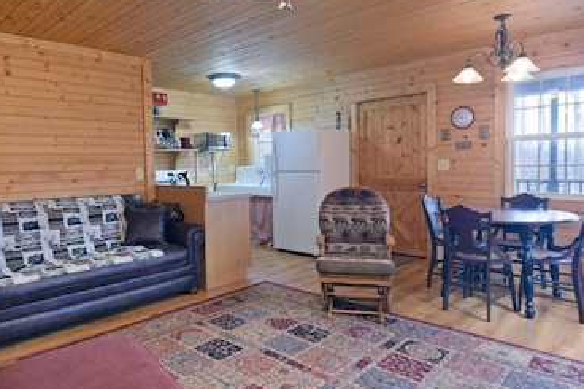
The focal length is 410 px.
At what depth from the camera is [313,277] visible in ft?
14.6

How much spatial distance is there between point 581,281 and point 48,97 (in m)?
4.72

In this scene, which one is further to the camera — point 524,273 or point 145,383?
point 524,273

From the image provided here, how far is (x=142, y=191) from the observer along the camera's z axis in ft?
14.7

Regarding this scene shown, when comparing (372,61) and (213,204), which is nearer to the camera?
(213,204)

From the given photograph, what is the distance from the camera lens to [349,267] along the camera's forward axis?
130 inches

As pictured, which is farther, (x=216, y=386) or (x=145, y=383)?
(x=216, y=386)

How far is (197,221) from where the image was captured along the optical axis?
3.94 m

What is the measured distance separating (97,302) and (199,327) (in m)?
0.83

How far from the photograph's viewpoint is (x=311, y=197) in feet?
17.7

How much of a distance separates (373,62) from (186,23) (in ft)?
8.89

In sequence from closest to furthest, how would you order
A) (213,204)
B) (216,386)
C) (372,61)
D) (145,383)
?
(145,383)
(216,386)
(213,204)
(372,61)

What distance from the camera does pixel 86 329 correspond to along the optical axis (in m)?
2.95

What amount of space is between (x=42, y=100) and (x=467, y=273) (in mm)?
4227

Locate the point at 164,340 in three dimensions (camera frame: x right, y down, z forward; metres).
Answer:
(-0.90, 1.01, 2.78)

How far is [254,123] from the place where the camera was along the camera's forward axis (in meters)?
6.91

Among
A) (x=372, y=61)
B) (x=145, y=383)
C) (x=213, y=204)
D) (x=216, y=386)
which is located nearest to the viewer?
(x=145, y=383)

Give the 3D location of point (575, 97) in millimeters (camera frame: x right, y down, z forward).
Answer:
(2760, -967, 4569)

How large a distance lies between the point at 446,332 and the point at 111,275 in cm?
251

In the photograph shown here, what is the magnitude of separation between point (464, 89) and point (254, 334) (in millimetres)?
3783

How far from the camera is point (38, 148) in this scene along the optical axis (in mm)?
3625

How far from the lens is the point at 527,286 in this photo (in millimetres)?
3528

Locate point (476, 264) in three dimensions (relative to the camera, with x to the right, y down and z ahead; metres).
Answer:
(1.49, 0.58, 3.71)
